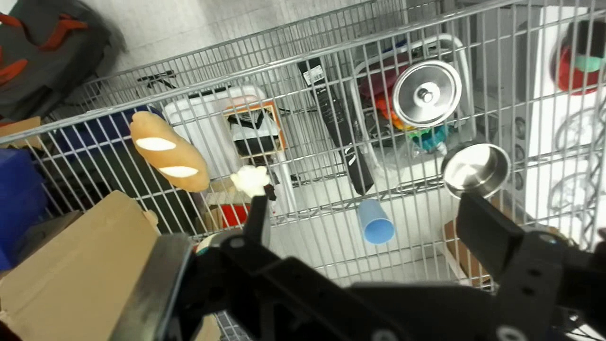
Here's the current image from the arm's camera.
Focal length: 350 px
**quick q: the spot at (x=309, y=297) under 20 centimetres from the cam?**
yes

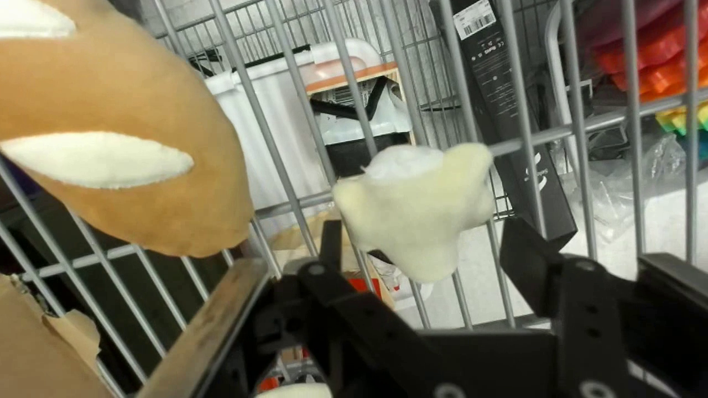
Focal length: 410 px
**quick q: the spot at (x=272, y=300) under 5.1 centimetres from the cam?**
no

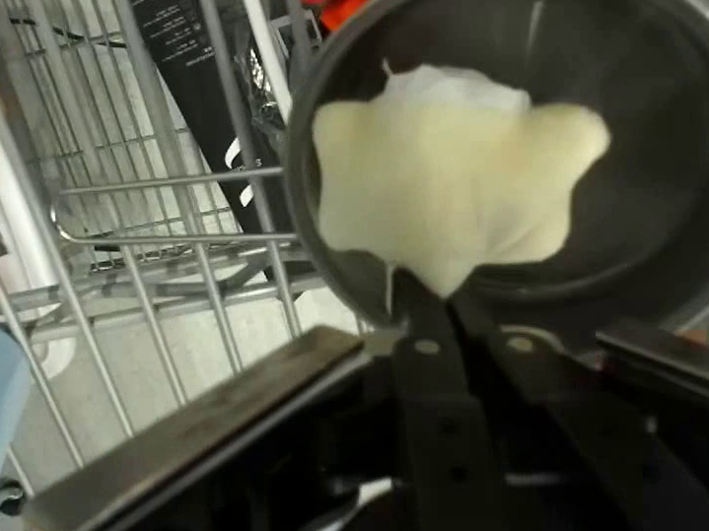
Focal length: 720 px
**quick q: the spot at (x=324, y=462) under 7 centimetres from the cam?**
no

